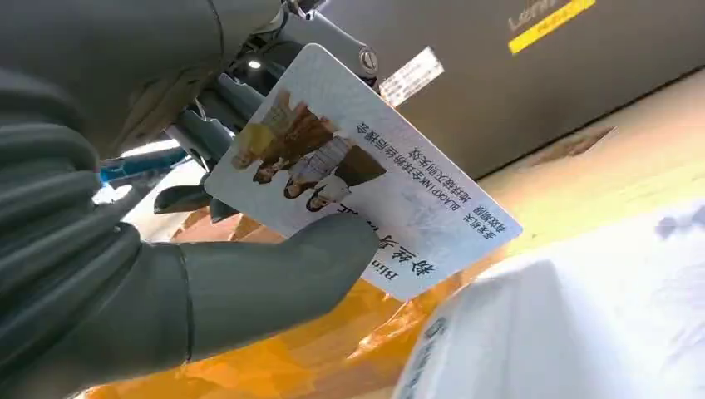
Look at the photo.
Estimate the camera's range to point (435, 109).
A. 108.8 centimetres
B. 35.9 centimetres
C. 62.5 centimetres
B.
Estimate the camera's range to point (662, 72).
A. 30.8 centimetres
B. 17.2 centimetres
A.
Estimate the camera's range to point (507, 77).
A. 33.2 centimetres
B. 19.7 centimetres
A.
